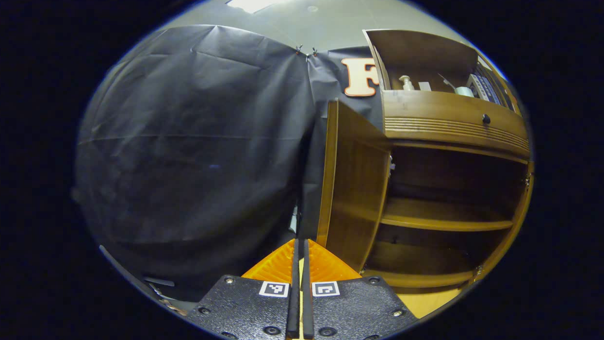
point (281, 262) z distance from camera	8.5cm
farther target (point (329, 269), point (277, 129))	point (277, 129)
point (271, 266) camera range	7.8cm
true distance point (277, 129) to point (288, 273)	68.3cm
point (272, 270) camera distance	7.4cm
